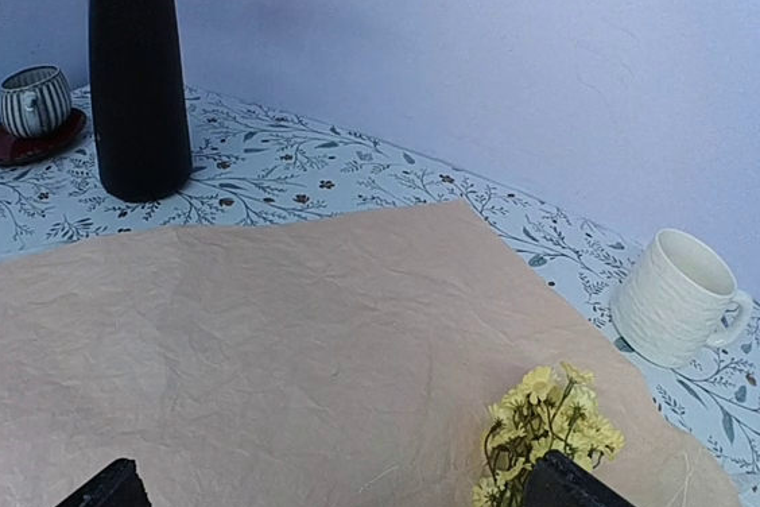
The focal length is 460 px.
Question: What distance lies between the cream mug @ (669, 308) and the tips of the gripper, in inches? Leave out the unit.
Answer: 13

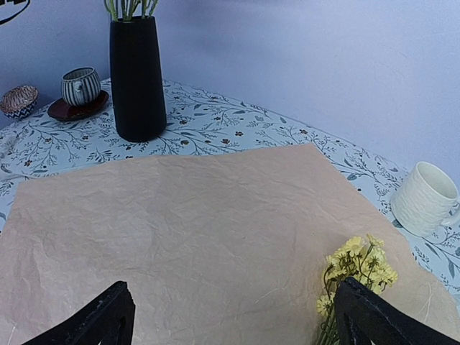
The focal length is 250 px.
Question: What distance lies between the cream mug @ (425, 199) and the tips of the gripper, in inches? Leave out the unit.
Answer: 13

